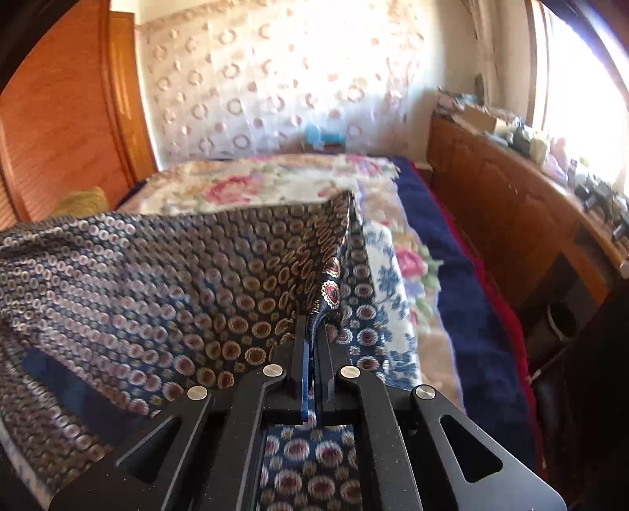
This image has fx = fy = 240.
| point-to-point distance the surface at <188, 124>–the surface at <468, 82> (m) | 2.4 |
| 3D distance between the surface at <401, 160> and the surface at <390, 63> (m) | 0.9 |
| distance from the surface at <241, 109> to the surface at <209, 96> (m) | 0.3 |
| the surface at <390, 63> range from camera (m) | 1.3 |
